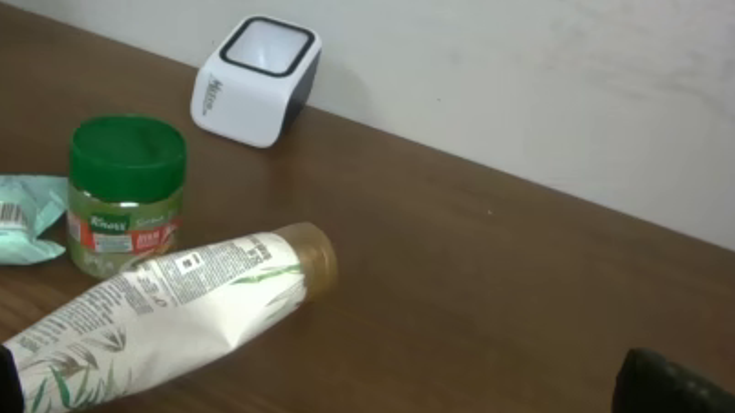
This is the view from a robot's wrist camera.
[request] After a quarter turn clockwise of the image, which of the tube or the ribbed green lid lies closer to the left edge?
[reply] the tube
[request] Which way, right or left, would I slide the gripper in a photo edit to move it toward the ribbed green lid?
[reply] left
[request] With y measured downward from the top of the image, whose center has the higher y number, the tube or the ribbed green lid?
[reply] the tube
